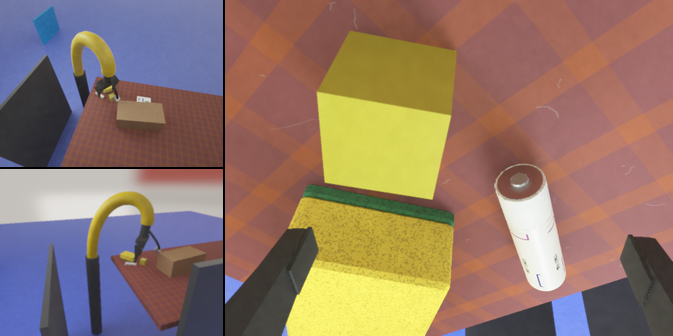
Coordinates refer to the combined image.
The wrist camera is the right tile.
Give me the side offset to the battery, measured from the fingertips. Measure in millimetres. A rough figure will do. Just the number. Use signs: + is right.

+24

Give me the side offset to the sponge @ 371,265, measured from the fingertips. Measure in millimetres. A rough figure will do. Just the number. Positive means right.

-34

